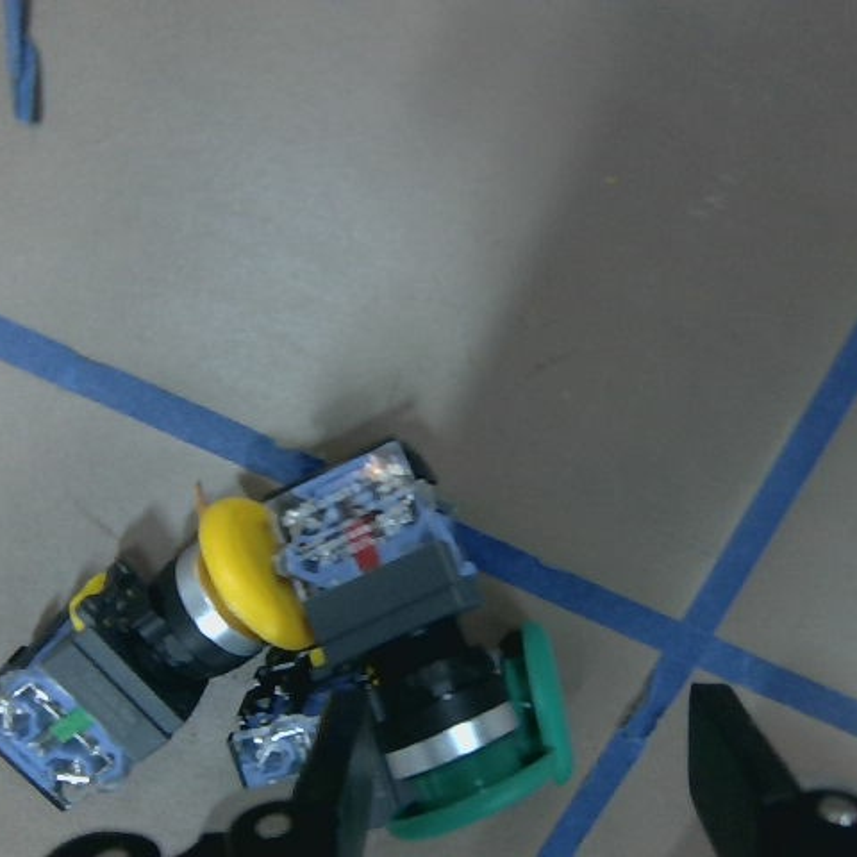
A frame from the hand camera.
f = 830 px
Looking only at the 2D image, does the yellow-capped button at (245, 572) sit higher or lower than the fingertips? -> higher
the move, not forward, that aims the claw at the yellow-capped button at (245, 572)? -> left by 2in / up by 1in
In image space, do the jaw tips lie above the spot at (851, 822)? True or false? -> true
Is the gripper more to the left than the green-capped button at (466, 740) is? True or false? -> false
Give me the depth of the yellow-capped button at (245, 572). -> 7in
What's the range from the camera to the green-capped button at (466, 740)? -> 7in
